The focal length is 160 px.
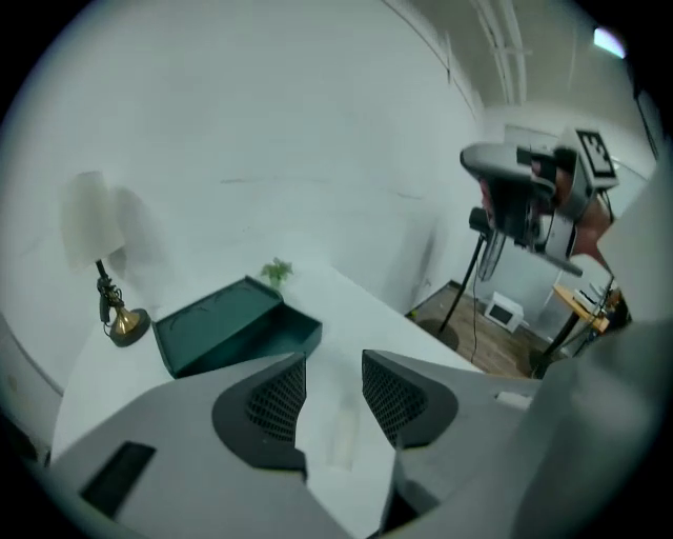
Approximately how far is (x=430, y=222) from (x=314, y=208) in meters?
0.91

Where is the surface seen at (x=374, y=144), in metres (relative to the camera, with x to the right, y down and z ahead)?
(0.150, -0.501, 0.535)

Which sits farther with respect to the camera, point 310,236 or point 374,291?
point 374,291

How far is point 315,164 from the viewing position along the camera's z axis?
452 mm

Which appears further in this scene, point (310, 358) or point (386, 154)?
point (386, 154)

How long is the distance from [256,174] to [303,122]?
0.708 ft

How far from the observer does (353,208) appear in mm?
606

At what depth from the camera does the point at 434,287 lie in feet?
5.31

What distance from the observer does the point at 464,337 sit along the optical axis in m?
1.23

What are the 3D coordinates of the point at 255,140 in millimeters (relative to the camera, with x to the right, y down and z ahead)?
(-220, -343, 327)

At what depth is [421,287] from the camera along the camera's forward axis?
4.460 ft

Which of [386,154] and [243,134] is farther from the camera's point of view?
[386,154]

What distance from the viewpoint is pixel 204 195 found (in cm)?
31.5

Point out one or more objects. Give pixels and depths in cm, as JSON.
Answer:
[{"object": "box", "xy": [237, 326], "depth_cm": 25.3}]

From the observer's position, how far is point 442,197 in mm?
1000

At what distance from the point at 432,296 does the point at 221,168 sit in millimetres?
2065

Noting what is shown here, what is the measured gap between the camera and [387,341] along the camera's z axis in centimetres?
32.7

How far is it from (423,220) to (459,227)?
924 millimetres
